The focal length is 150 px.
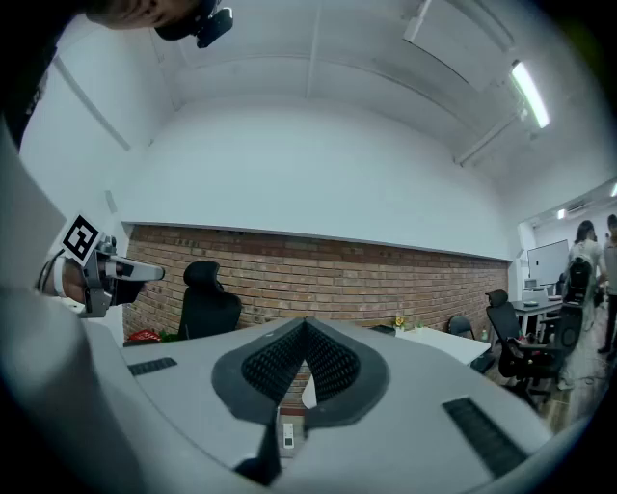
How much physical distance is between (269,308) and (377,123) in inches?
83.70

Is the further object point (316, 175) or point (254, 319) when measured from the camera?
point (316, 175)

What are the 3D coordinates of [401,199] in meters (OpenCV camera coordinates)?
(0.790, -0.390, 1.058)

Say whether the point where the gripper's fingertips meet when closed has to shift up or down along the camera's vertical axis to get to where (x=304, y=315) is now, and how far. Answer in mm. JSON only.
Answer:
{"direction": "down", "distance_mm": 423}

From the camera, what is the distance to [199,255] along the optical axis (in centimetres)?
96.5

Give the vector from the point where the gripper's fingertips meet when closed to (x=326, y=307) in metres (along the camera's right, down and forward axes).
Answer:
(0.147, 0.372, 0.863)

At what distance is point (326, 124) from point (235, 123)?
0.858 m

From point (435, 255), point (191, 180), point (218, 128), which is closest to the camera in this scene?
point (191, 180)

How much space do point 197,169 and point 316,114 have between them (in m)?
1.233

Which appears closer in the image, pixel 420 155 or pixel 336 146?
pixel 336 146

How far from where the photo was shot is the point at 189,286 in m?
0.871

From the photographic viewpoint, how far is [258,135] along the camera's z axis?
1.040 m

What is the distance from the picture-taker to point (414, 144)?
127.2cm

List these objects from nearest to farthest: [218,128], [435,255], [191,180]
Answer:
[191,180], [218,128], [435,255]

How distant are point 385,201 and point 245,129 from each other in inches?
52.82

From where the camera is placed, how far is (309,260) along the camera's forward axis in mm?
1034

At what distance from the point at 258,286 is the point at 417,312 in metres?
1.321

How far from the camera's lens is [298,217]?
3.059 feet

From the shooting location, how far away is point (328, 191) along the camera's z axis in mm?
993

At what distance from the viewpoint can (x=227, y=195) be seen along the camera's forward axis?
2.993 feet

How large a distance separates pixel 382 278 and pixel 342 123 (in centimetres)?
150.8

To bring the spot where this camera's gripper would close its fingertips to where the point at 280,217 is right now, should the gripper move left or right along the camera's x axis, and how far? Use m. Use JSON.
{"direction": "left", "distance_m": 0.161}

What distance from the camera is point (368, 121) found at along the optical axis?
4.112ft

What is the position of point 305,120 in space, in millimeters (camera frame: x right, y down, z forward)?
(-10, -1197, 1136)

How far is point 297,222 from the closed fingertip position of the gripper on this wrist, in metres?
0.846

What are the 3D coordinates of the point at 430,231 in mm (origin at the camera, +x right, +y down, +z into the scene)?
(1067, -131, 1033)

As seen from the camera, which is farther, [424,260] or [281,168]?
[424,260]
